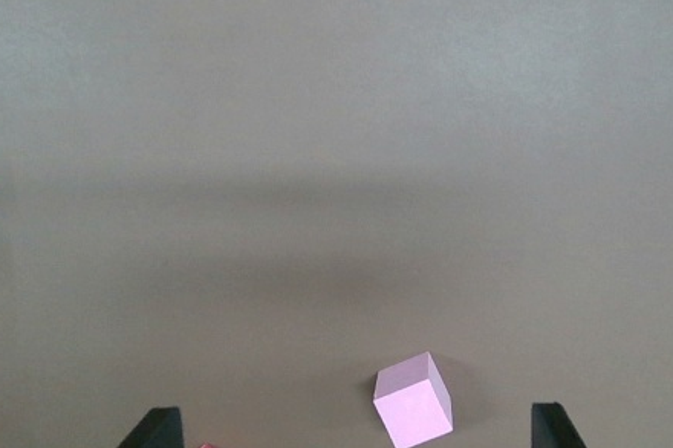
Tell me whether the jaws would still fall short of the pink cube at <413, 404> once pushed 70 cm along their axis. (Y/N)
N.
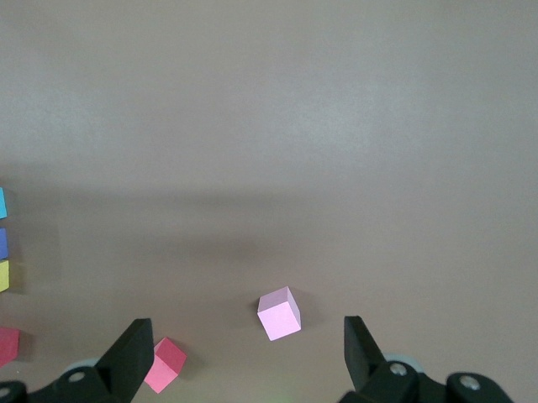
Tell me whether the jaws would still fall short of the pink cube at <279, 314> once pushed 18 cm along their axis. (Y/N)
Y.
